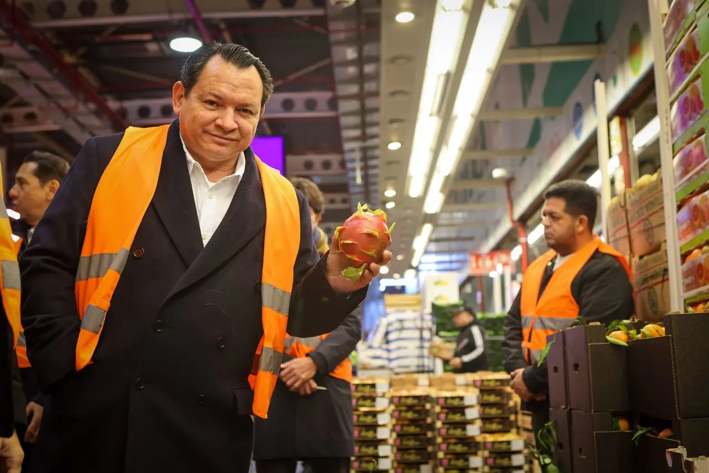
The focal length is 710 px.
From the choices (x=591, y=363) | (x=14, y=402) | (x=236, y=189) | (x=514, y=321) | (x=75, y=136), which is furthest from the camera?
(x=75, y=136)

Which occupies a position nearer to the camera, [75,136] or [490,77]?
[490,77]

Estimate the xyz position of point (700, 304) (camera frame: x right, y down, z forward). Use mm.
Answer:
(1500, 294, 3078)

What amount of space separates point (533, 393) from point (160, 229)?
280 cm

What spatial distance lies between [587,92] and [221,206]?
7.80 m

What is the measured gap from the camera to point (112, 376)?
183cm

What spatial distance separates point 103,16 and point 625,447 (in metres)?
7.41

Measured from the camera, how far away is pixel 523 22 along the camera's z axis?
9805 millimetres

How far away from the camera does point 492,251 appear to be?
19.6 meters

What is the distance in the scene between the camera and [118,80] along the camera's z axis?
11.2m

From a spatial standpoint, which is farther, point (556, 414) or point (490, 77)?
point (490, 77)

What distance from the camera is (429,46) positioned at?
7.04 m

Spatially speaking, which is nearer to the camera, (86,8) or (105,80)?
(86,8)

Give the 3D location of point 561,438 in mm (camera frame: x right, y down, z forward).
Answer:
(1005, 983, 3447)

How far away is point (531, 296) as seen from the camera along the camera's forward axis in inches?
172

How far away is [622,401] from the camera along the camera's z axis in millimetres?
2988

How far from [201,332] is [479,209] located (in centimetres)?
1657

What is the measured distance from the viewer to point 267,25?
9969 millimetres

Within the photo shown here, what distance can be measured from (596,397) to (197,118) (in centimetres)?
201

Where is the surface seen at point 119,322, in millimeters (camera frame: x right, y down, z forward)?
(-616, 224, 1860)

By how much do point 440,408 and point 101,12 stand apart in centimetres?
581

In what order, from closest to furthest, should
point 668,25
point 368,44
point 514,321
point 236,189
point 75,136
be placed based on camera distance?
point 236,189 → point 668,25 → point 514,321 → point 368,44 → point 75,136

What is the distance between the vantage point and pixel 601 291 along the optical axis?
12.9 ft
